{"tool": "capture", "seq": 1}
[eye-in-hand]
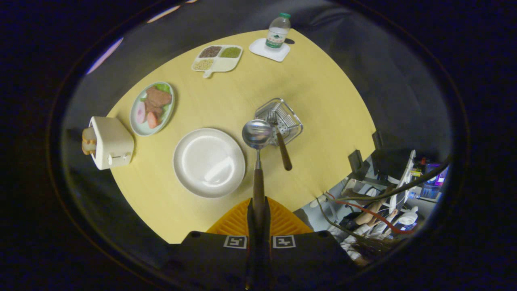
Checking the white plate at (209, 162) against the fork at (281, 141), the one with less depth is the fork.
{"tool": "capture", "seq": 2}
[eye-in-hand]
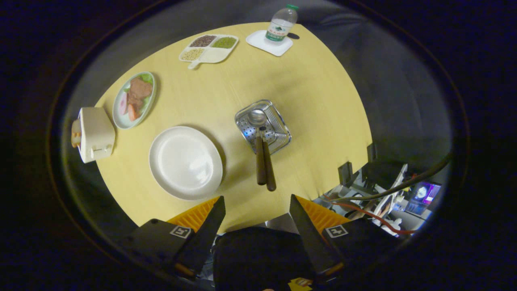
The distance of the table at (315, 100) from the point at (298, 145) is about 0.160 m.
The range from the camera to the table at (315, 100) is 0.339 m.
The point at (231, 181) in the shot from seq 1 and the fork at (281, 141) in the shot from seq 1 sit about 0.190 m from each other.
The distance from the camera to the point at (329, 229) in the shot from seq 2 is 0.066 m.
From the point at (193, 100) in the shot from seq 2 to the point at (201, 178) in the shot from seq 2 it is 0.231 m.
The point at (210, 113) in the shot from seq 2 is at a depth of 0.303 m.
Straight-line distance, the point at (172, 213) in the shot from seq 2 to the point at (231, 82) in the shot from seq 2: 0.491 m.
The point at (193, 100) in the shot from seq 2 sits 0.291 m from the camera.
